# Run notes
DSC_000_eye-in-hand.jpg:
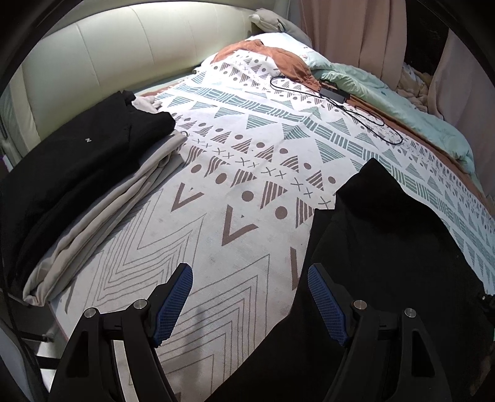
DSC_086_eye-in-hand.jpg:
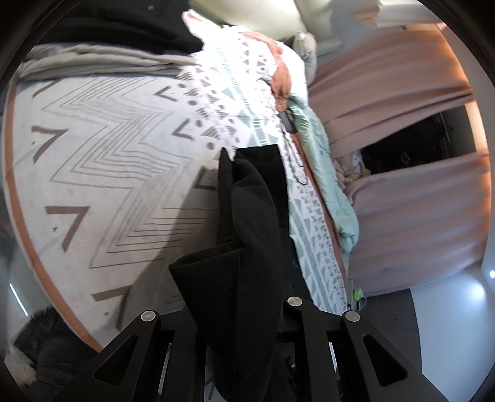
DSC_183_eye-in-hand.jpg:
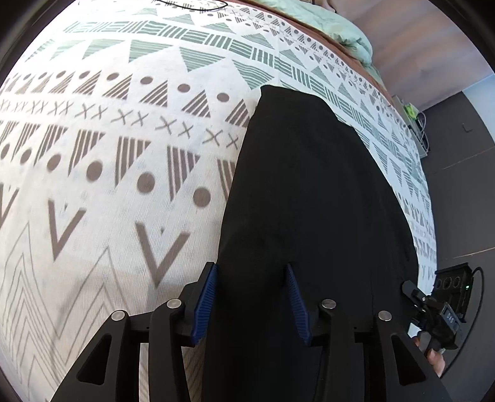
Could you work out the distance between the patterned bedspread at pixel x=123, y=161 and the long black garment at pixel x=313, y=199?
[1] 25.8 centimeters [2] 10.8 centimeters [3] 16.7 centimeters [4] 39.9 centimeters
3
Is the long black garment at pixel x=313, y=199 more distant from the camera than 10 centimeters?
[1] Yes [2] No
1
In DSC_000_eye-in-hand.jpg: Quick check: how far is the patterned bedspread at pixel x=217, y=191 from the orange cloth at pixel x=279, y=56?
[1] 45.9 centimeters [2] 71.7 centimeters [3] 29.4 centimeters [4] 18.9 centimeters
2
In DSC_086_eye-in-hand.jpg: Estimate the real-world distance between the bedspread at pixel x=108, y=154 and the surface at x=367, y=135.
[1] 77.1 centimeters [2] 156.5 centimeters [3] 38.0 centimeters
2
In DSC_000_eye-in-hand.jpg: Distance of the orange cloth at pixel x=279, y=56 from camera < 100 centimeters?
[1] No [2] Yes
2
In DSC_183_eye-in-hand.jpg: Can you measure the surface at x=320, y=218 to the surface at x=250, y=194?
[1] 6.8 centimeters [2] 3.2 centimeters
1
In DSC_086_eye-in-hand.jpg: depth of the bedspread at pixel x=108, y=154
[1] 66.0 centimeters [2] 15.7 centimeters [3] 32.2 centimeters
2
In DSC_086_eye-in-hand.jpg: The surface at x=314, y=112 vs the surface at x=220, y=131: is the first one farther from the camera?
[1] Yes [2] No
1
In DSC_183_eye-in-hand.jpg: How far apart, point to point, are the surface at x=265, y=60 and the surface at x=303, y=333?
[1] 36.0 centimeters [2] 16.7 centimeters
1
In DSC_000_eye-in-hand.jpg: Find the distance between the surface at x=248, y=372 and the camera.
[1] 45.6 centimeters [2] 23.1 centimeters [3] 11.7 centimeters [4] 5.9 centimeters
3
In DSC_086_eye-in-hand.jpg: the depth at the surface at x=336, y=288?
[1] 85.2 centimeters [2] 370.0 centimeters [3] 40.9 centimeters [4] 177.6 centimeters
1
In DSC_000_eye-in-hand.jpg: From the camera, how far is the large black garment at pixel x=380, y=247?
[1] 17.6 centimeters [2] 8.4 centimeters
1
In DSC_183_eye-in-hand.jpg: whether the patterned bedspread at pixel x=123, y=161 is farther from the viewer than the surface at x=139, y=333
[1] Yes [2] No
1
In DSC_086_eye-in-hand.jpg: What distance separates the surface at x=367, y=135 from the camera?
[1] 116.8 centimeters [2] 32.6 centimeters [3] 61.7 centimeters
1
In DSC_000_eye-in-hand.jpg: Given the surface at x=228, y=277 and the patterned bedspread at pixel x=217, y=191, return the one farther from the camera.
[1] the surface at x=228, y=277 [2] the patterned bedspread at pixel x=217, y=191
2
